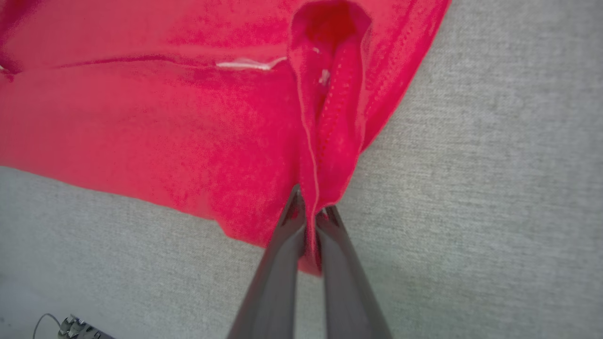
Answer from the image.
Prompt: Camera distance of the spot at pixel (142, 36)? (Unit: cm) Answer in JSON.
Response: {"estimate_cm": 12.9}

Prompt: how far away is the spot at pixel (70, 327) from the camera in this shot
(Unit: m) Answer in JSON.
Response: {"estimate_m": 0.415}

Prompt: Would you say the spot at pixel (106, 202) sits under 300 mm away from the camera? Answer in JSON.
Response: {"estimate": true}

